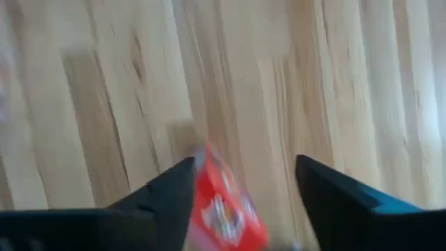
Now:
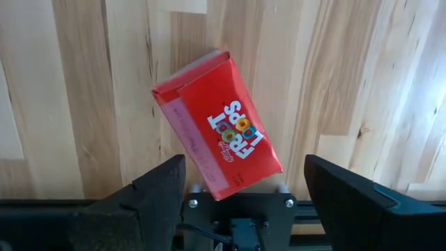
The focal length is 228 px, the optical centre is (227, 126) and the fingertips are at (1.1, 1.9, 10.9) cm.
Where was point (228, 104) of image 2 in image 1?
[212, 198]
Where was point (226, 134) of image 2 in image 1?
[219, 225]
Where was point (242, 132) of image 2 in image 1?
[229, 220]
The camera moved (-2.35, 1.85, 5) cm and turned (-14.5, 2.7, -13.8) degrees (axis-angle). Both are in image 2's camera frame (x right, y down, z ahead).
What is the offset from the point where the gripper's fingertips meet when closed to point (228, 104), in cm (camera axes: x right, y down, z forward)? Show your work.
In image 1: (212, 198)
Lens distortion: small
With the camera's turn undone = (212, 198) rotated by (14.5, -2.7, 13.8) degrees = (193, 132)
Disparity in x = 193 - 228 = -35 px
Pixels from centre = 193 - 227 = -34 px
Depth = (focal length * move right - pixels from centre * move ahead) / disparity = (228 * (-2.35) - (-34) * 5) / (-35) = (-535.8 - (-170)) / (-35) = -365.8 / (-35) = 10.5 cm
Right of the camera = (x - centre x) * depth / focal length = (228 - 227) * 10.5 / 228 = 0.0 cm
Down from the camera = (y - centre y) * depth / focal length = (104 - 126) * 10.5 / 228 = -1.0 cm
Offset = (right, down, depth) - fingertips = (0.0, -1.0, 10.5) - (1.1, 1.9, 10.9) = (-1.1, -2.9, -0.4) cm
Between the fingers? no
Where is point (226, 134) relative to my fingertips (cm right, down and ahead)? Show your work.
In image 1: (219, 225)
Lens distortion: small
With the camera's turn undone = (219, 225) rotated by (14.5, -2.7, 13.8) degrees = (194, 157)
Disparity in x = 194 - 226 = -32 px
Pixels from centre = 194 - 227 = -33 px
Depth = (focal length * move right - pixels from centre * move ahead) / disparity = (228 * (-2.35) - (-33) * 5) / (-32) = (-535.8 - (-165)) / (-32) = -370.8 / (-32) = 11.6 cm
Right of the camera = (x - centre x) * depth / focal length = (226 - 227) * 11.6 / 228 = -0.1 cm
Down from the camera = (y - centre y) * depth / focal length = (134 - 126) * 11.6 / 228 = 0.4 cm
Offset = (right, down, depth) - fingertips = (-0.1, 0.4, 11.6) - (1.1, 1.9, 10.9) = (-1.2, -1.5, 0.7) cm
Between the fingers? maybe
